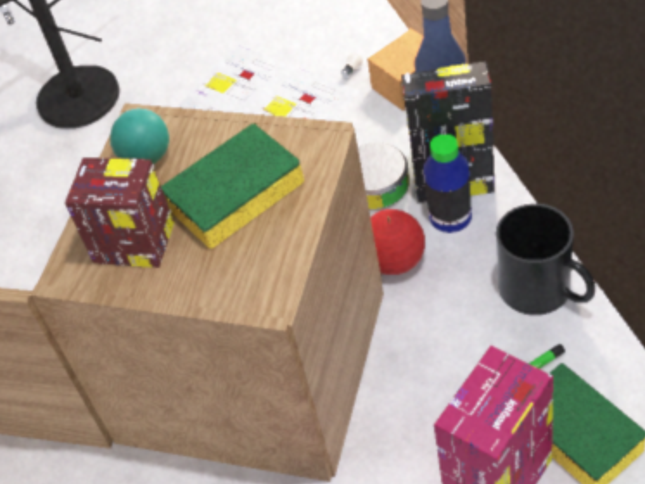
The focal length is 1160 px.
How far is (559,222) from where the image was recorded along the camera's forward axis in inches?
49.10

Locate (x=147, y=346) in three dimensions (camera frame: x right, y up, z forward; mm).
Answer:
(-159, -95, 1056)

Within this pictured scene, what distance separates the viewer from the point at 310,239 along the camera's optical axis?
1.030 m

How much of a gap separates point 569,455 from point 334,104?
0.593m

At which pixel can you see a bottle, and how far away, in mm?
(448, 185), 1296 mm

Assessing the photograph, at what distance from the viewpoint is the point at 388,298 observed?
1317mm

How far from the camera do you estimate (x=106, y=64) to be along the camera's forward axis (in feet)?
5.367

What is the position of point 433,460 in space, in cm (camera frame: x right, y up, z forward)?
(11.2, -22.1, 118.5)

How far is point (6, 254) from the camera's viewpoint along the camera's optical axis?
143.9 centimetres

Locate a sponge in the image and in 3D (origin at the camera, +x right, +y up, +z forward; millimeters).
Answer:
(232, 185), at (-81, 51, 1041)

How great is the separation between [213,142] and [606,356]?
471 millimetres

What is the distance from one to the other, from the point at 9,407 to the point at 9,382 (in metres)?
0.056

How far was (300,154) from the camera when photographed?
1.095 metres

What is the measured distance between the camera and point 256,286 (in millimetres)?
1006

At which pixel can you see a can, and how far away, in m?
(384, 173), 1.387 m

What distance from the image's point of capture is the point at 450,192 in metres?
1.305
